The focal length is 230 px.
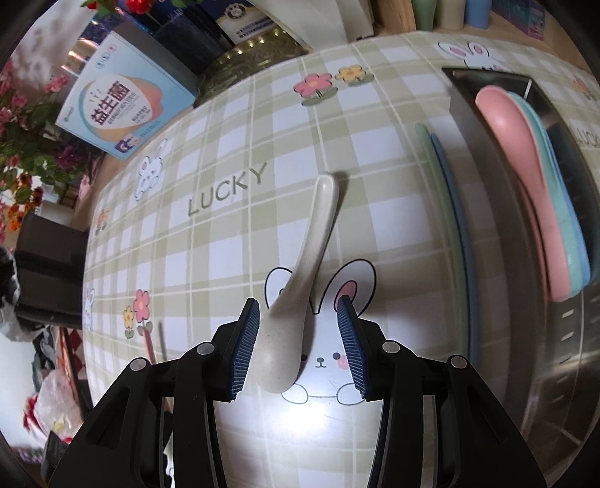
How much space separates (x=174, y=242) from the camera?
0.212 meters

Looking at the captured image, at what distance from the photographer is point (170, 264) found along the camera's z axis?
20.8cm

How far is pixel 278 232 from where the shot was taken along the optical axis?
0.165 meters

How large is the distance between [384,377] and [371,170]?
129 millimetres

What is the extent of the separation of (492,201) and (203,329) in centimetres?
23.2

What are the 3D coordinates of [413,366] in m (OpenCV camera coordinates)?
(0.040, 0.040, 0.065)

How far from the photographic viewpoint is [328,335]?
0.134m

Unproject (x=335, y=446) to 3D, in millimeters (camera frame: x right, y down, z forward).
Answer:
(26, 130, 110)

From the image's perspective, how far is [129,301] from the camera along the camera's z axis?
232mm

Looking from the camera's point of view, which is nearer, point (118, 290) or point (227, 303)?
point (227, 303)

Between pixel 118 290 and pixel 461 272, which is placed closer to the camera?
pixel 461 272

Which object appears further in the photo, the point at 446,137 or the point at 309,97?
the point at 309,97

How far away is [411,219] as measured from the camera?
13.0 cm

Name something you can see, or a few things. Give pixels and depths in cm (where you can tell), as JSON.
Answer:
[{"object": "steel tray", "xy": [525, 375]}, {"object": "checked tablecloth", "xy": [224, 240], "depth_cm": 18.4}, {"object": "cream spoon", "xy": [300, 285], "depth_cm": 14.2}]

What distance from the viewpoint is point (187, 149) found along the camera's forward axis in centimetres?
24.9

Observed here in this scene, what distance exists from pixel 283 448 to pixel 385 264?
149 mm

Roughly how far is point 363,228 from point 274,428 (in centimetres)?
15.3

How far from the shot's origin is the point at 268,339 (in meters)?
0.130
